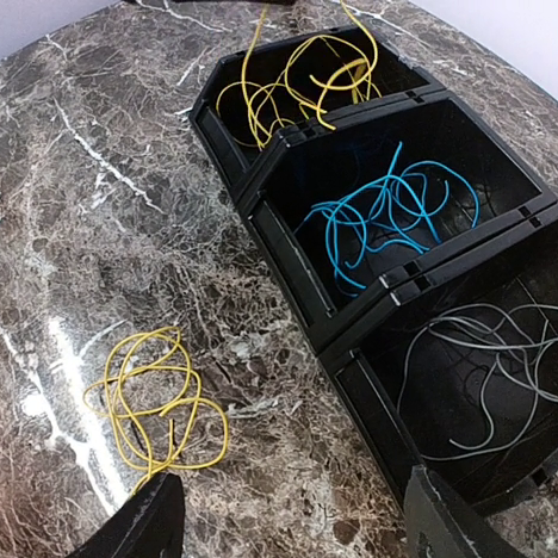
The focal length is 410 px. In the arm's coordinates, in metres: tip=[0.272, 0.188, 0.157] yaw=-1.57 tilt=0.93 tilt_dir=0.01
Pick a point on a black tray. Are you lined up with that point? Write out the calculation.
Black tray: at (546, 261)
Going straight down, the gripper lands at: (296, 490)
Offset right in the image ≈ 0.172 m
Offset up in the image ≈ 0.132 m
Image right, in the arm's axes = (cos(yaw), sin(yaw)) = (cos(-1.57), sin(-1.57)) = (0.001, -1.000)
Image up, in the arm's axes = (-sin(yaw), cos(yaw)) = (1.000, 0.001)
Move = offset right × image right + offset up × image up = 0.172 × (0.001, -1.000) + 0.132 × (1.000, 0.001) = (0.132, -0.172) m
Goal = tip + move = (0.272, 0.188) + (0.132, -0.172) = (0.404, 0.016) m
Distance to move = √(0.132² + (-0.172)²) = 0.217 m
Lined up (within 0.02 m)? 0.217 ≥ 0.02, so no
